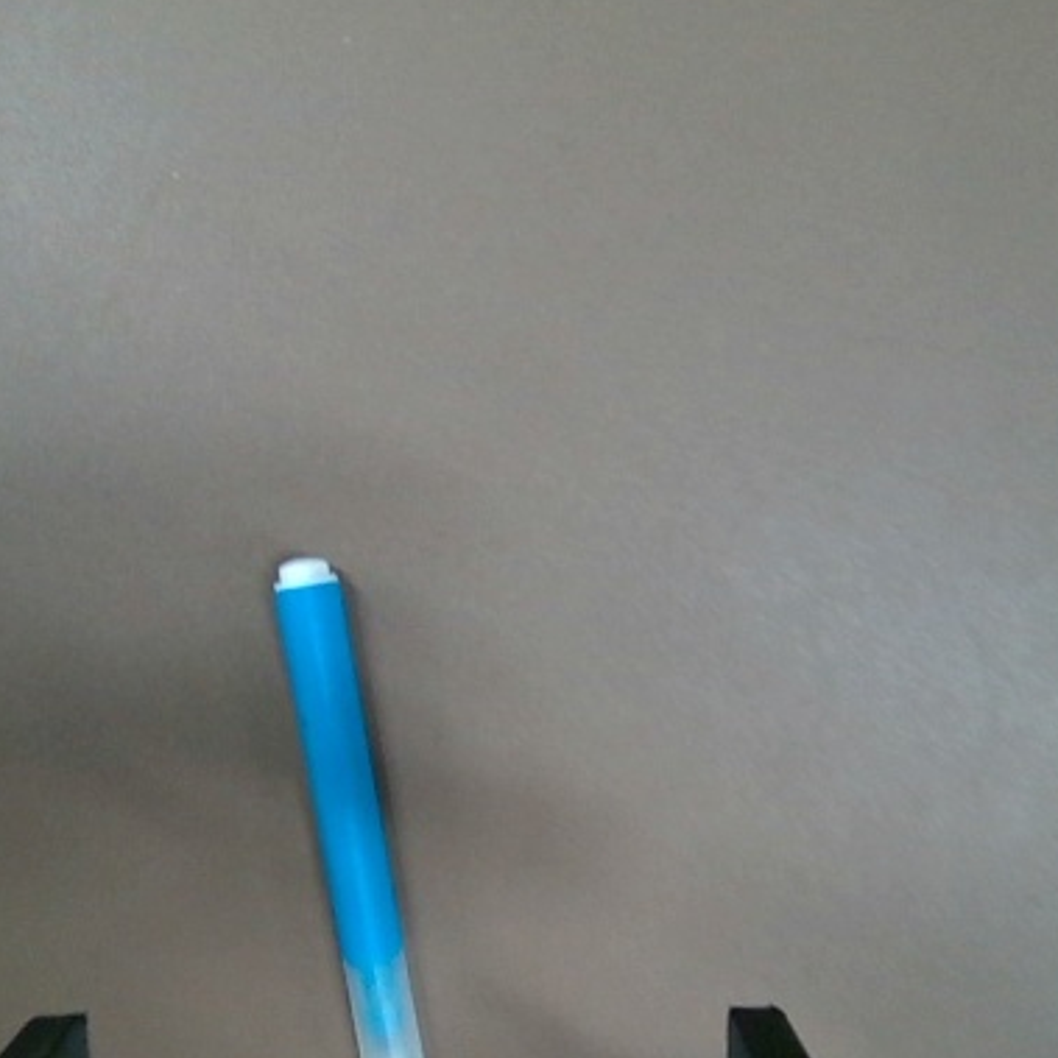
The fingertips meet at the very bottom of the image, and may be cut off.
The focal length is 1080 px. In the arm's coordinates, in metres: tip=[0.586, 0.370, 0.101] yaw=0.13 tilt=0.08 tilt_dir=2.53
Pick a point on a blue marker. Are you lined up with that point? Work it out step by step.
Blue marker: at (344, 816)
Spot straight below the gripper: (458, 852)
Error right in the image ≈ -0.026 m
Error up in the image ≈ 0.011 m
Image right, in the arm's axes = (cos(yaw), sin(yaw)) = (cos(0.13), sin(0.13)) = (0.992, 0.130)
Image up, in the arm's axes = (-sin(yaw), cos(yaw)) = (-0.130, 0.992)
Move = error right × image right + error up × image up = -0.026 × (0.992, 0.130) + 0.011 × (-0.130, 0.992) = (-0.027, 0.008) m
Goal = tip + move = (0.586, 0.370) + (-0.027, 0.008) = (0.559, 0.378) m
Length of the move = √((-0.027)² + 0.008²) = 0.028 m
Lined up (within 0.02 m)? 0.028 ≥ 0.02, so no
